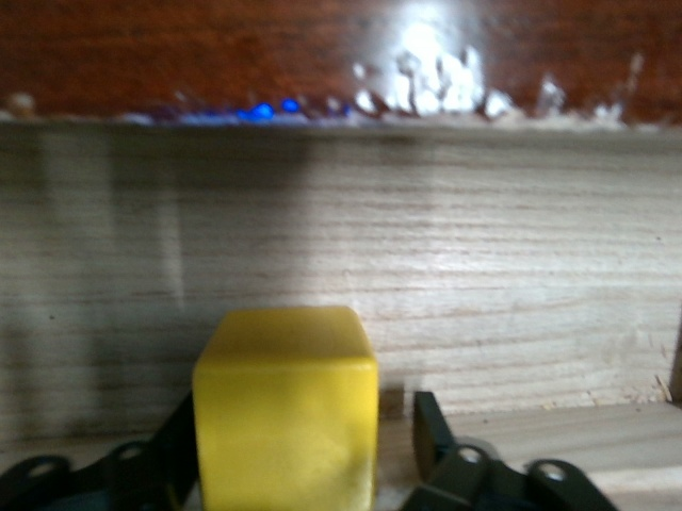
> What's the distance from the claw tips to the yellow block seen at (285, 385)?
roughly 6.1 cm
